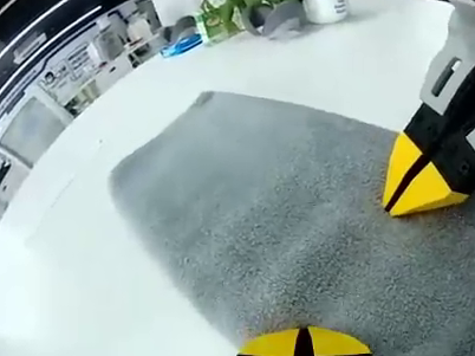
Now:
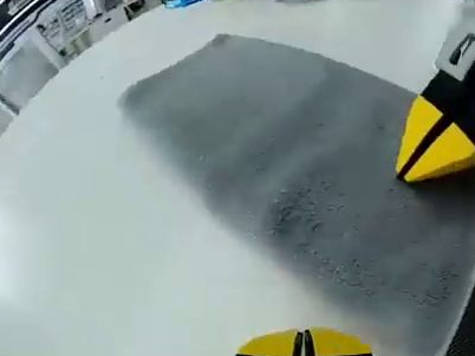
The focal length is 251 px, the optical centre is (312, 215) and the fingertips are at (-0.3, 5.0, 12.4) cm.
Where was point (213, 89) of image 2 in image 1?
[198, 163]
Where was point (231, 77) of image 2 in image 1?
[216, 146]
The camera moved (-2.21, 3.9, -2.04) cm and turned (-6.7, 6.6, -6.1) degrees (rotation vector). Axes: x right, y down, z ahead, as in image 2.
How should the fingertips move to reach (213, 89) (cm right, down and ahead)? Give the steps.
Match in image 1: (198, 163)
Lens distortion: too large to triangulate
Estimated depth ≈ 21.4 cm
Right of the camera ≈ -9.9 cm
Down from the camera ≈ -12.6 cm
From the fingertips = (right, down, depth) - fingertips = (-9.9, -12.6, 21.4) - (-0.3, 5.0, 12.4) = (-9.6, -17.6, 9.0) cm
Would the fingertips close on that exact spot? no
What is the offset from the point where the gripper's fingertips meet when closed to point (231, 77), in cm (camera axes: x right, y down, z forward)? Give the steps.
Match in image 1: (216, 146)
Lens distortion: too large to triangulate
Estimated depth ≈ 22.5 cm
Right of the camera ≈ -8.6 cm
Down from the camera ≈ -14.4 cm
From the fingertips = (right, down, depth) - fingertips = (-8.6, -14.4, 22.5) - (-0.3, 5.0, 12.4) = (-8.3, -19.4, 10.1) cm
Would the fingertips close on that exact spot? no
